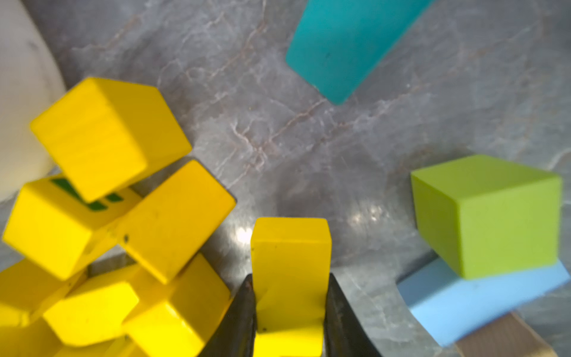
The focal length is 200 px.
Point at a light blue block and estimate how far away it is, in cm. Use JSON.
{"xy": [469, 303], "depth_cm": 8.9}
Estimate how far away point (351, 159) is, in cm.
9.1
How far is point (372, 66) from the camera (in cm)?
6.8
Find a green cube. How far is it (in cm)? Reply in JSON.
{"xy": [488, 216], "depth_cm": 6.3}
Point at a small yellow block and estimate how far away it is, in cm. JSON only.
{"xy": [290, 247], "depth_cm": 7.1}
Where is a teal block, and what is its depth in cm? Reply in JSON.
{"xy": [346, 46], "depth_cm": 6.7}
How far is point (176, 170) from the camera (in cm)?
9.7
